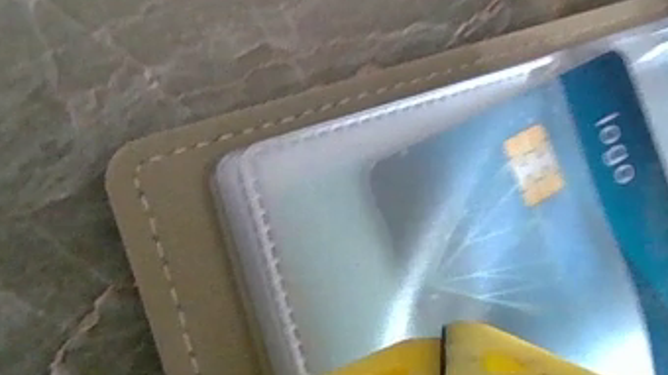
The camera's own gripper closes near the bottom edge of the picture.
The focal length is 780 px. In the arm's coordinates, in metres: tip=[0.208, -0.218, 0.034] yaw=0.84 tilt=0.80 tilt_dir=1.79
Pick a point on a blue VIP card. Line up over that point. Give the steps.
Blue VIP card: at (531, 218)
Spot straight below the gripper: (386, 345)
Error right in the picture ~ 0.023 m
Error up in the picture ~ 0.018 m
Picture right, in the arm's axes = (cos(yaw), sin(yaw)) = (cos(0.84), sin(0.84)) = (0.667, 0.745)
Picture up, in the arm's axes = (-sin(yaw), cos(yaw)) = (-0.745, 0.667)
Move = error right * picture right + error up * picture up = 0.023 * (0.667, 0.745) + 0.018 * (-0.745, 0.667) = (0.002, 0.029) m
Target = tip + move = (0.208, -0.218) + (0.002, 0.029) = (0.210, -0.189) m
Distance to move = sqrt(0.002**2 + 0.029**2) = 0.029 m
Already lined up (within 0.02 m)? 0.029 >= 0.02, so no
